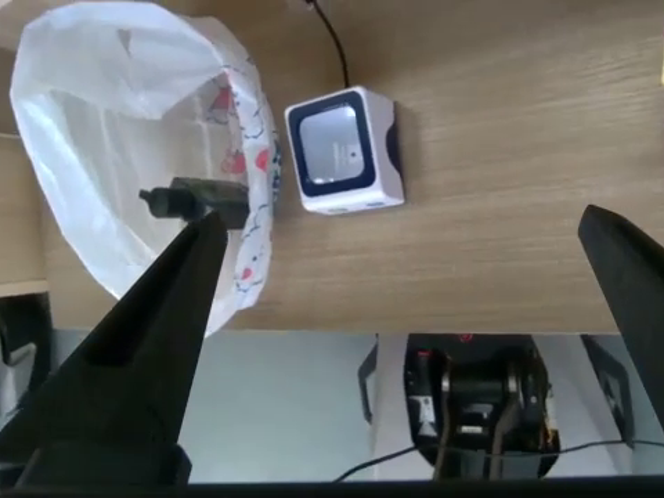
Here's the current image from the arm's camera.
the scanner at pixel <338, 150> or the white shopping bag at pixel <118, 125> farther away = white shopping bag
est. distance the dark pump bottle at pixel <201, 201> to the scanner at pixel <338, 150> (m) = 0.158
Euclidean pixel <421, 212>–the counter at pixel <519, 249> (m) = 0.103
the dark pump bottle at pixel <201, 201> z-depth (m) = 0.488
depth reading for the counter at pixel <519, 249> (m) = 0.410
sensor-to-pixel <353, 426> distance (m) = 1.360
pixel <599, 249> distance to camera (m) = 0.108
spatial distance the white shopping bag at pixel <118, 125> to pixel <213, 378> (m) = 1.246
